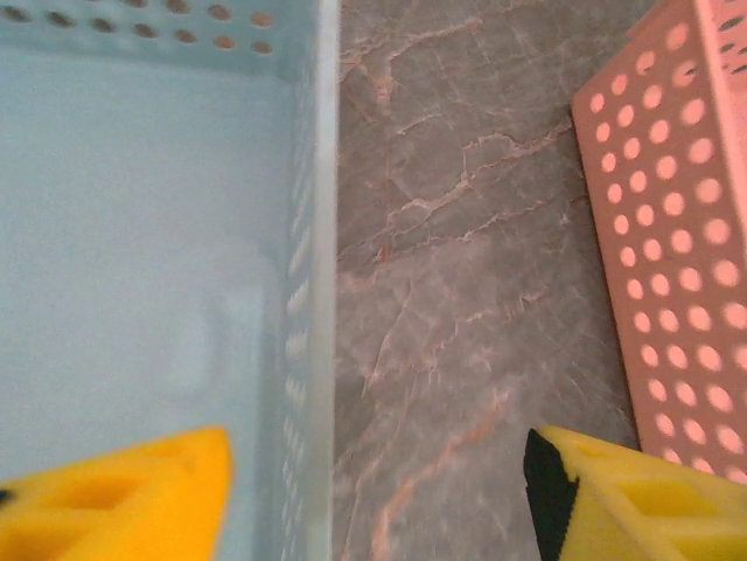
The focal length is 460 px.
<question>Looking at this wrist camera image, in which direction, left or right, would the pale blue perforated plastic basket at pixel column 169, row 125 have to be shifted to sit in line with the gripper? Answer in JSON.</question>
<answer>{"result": "right"}</answer>
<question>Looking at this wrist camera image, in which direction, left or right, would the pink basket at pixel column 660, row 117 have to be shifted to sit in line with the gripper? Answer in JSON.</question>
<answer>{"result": "left"}</answer>
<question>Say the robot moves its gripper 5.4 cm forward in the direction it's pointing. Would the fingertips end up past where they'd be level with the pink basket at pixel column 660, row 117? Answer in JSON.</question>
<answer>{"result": false}</answer>
